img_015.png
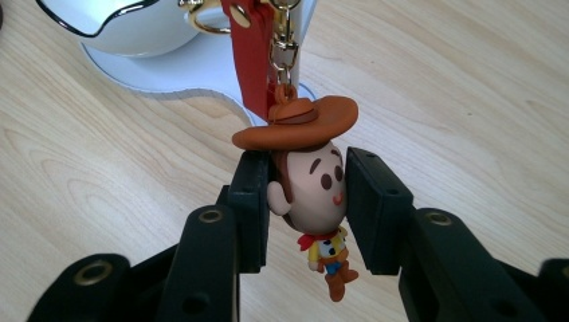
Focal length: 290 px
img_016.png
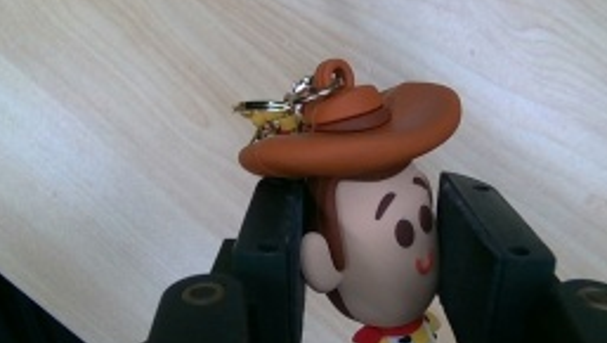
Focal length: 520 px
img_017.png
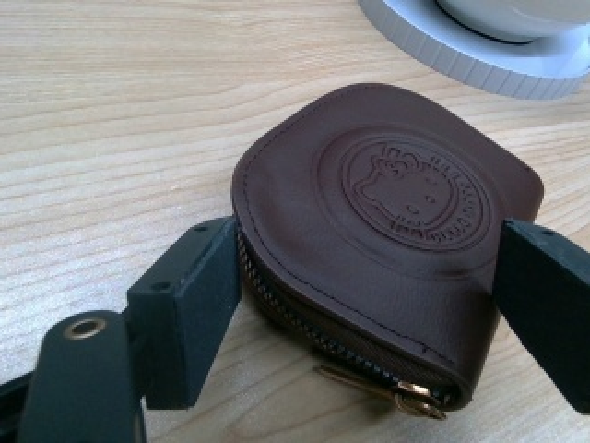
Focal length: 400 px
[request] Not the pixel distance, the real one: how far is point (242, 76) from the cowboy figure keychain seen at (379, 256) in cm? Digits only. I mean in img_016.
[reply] 20.7
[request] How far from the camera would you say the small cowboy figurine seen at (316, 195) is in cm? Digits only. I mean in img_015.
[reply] 9.2
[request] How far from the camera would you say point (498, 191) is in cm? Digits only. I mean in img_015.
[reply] 24.1
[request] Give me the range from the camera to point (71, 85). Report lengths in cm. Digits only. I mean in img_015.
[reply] 25.9
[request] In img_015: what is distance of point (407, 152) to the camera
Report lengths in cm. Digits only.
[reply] 24.7
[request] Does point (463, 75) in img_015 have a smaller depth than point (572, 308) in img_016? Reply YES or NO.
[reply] NO
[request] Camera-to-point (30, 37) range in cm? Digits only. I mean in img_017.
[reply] 17.4
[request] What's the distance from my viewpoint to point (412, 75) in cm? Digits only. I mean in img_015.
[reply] 25.7
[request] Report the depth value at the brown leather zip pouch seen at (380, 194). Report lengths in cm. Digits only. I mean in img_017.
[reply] 11.8
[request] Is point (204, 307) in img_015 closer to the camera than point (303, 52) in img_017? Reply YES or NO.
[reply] YES
